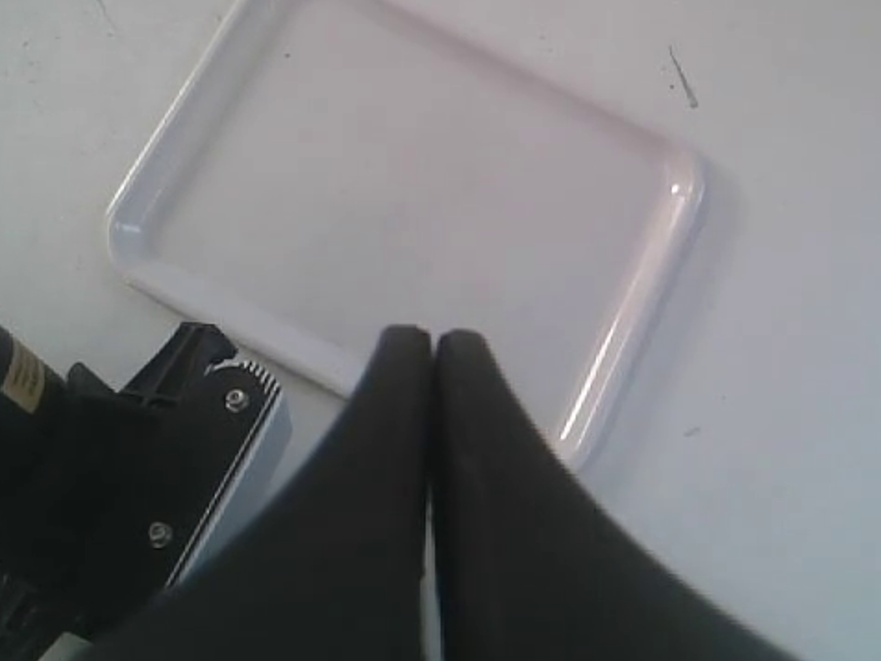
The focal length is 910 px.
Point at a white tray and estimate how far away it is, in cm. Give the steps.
Position in the image: (354, 173)
Edge pixels: (173, 104), (643, 336)
Span in the image = √((643 - 173)² + (336 - 104)²) = 524 px
Actual span ≈ 27.4 cm
Distance from the camera = focal length · actual span / span in the image = 910 · 27.4 / 524 = 47.6 cm
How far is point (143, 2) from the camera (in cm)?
51.1
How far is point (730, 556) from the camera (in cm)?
42.9
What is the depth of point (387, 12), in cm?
50.4
